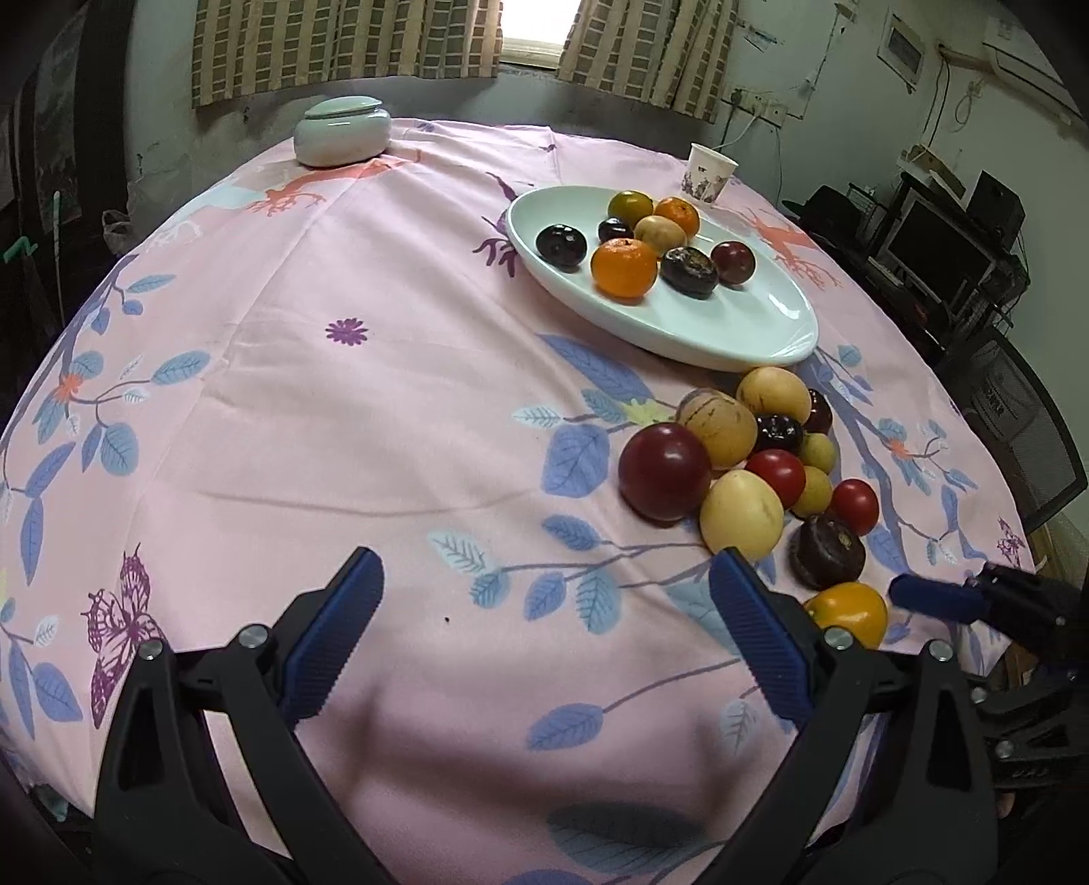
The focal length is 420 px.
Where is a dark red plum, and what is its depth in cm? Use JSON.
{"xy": [664, 472], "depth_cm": 15.7}
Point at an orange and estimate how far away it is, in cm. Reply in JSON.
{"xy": [623, 269], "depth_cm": 25.3}
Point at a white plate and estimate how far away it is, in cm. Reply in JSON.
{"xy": [749, 334], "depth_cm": 28.4}
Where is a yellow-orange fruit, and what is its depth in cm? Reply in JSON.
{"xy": [848, 613], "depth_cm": 12.4}
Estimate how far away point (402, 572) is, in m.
0.14
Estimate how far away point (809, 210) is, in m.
1.05
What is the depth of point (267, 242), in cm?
26.6
